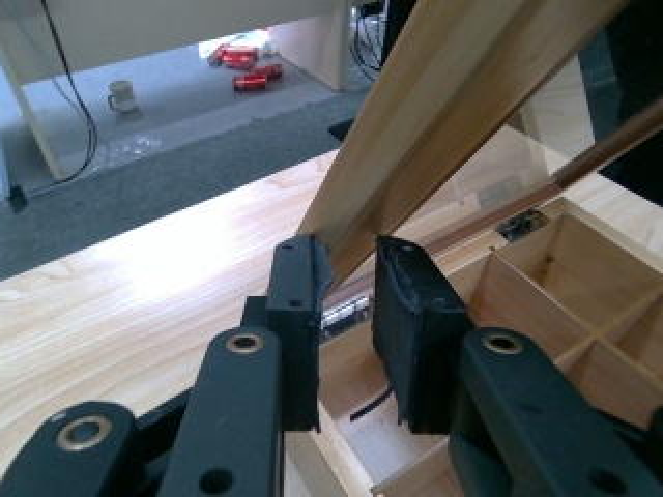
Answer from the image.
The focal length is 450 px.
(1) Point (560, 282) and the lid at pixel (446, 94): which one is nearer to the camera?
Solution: the lid at pixel (446, 94)
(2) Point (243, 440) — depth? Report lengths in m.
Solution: 0.051 m
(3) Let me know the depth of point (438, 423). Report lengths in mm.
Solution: 81 mm
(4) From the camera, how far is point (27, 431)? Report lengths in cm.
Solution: 25.2 cm
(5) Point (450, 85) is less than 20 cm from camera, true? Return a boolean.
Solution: true
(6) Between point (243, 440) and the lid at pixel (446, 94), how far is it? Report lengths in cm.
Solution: 5.9 cm
